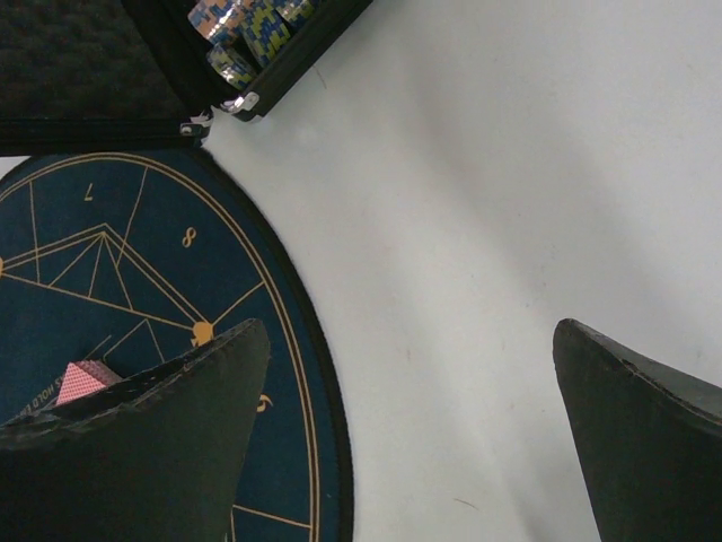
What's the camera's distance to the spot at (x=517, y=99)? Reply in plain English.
In this image, the depth of the spot at (x=517, y=99) is roughly 29.1 centimeters.
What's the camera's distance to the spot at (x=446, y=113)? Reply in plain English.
In this image, the depth of the spot at (x=446, y=113) is roughly 31.3 centimeters.
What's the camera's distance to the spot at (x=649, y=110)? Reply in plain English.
In this image, the depth of the spot at (x=649, y=110) is roughly 25.4 centimeters.
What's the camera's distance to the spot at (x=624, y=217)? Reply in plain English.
In this image, the depth of the spot at (x=624, y=217) is roughly 25.5 centimeters.
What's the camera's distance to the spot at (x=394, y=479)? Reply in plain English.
In this image, the depth of the spot at (x=394, y=479) is roughly 30.2 centimeters.
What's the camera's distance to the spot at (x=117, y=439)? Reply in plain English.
In this image, the depth of the spot at (x=117, y=439) is roughly 8.0 centimeters.
